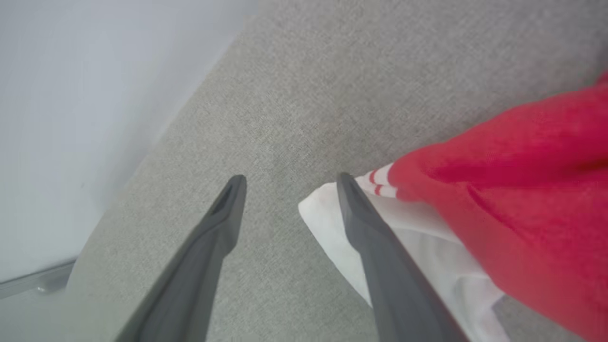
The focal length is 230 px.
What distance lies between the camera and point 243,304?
0.16 metres

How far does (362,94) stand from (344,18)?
0.205 feet

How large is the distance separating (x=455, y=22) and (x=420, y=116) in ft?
0.20

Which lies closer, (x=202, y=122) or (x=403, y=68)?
(x=403, y=68)

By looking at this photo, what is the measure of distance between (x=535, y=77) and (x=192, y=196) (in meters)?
0.24

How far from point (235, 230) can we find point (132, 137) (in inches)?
17.28

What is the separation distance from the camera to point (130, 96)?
0.35 metres

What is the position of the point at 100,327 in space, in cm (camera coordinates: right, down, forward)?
(-21.0, 17.0, 22.6)

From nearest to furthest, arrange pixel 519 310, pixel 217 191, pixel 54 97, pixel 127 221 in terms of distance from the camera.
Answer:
pixel 519 310, pixel 217 191, pixel 127 221, pixel 54 97

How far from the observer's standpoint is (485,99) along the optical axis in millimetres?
124

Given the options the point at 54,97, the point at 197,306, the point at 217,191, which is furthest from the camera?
the point at 54,97

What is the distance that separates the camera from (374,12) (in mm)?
156

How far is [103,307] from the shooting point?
0.23 m

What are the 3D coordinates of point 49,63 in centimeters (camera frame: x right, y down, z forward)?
(-29.7, -11.7, 25.2)

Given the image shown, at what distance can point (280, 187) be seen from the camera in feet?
0.54

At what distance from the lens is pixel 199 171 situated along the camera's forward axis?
0.20 m

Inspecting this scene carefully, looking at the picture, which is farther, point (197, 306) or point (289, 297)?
point (289, 297)

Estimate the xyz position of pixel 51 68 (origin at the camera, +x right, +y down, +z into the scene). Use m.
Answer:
(-0.300, -0.113, 0.257)

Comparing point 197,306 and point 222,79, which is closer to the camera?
point 197,306

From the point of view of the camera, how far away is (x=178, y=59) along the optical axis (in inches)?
13.57

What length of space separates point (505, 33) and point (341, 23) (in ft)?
0.33

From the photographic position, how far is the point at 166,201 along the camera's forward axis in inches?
8.22

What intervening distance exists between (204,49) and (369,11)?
288 mm
